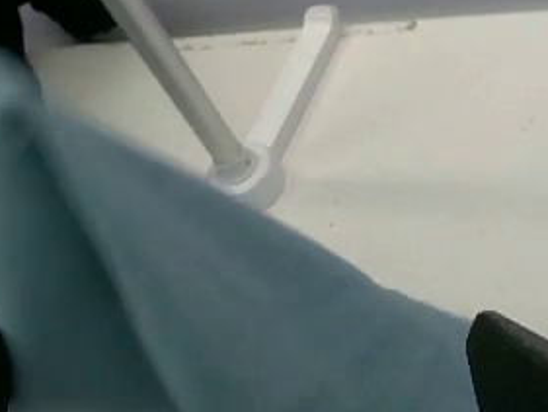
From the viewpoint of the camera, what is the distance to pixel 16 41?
843 millimetres

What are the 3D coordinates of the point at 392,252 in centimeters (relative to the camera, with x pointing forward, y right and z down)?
(54.8, 8.4, 3.3)

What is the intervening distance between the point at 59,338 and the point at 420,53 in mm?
557

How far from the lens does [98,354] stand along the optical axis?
0.496ft

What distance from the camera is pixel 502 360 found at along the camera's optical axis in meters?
0.128

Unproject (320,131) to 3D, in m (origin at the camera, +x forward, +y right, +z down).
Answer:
(0.645, 0.039, -0.062)

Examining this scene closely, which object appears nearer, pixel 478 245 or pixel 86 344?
pixel 86 344

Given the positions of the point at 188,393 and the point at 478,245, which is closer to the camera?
the point at 188,393

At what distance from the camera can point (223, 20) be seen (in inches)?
31.87

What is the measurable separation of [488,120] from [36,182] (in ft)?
1.625

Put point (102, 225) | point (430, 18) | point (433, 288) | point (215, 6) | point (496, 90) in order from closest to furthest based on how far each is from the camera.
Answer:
point (102, 225) → point (433, 288) → point (496, 90) → point (430, 18) → point (215, 6)

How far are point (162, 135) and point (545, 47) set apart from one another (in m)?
0.339

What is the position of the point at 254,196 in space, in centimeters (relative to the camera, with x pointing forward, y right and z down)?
(60.4, -1.6, -0.7)

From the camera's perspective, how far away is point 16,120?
0.140 m

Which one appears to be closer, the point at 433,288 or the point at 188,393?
the point at 188,393

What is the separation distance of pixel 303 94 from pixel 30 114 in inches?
20.97

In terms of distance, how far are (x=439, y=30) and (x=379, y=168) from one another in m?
0.151

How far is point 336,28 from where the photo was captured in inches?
27.34

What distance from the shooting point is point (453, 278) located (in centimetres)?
51.9

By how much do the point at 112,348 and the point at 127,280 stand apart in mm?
19

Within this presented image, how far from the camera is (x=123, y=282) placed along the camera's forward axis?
0.143 metres

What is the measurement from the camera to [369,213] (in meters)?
0.577

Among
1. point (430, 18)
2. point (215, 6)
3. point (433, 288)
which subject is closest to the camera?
point (433, 288)
